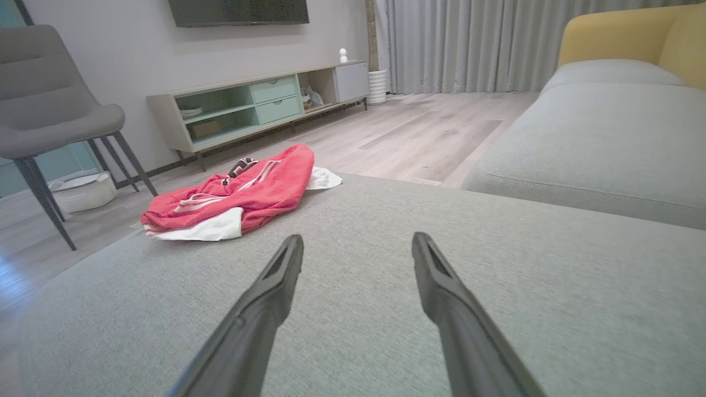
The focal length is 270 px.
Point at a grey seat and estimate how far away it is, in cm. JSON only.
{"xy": [55, 116], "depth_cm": 121.6}
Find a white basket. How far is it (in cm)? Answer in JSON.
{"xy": [86, 192], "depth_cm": 145.9}
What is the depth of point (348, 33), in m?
3.01
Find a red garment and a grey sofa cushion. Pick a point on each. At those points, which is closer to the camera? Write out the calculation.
Red garment: pixel (187, 205), depth ≈ 36.1 cm
Grey sofa cushion: pixel (584, 279), depth ≈ 20.8 cm
Depths: 20.8 < 36.1
Closer to the camera: grey sofa cushion
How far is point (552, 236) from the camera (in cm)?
26.2
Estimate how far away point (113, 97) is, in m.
1.62
